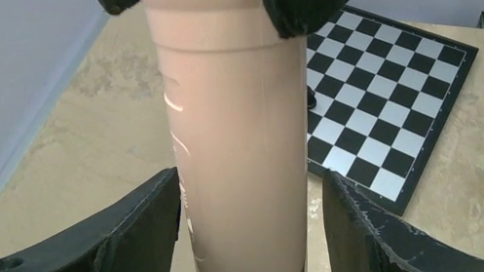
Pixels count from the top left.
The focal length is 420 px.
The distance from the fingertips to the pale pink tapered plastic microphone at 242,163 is 57 millimetres.
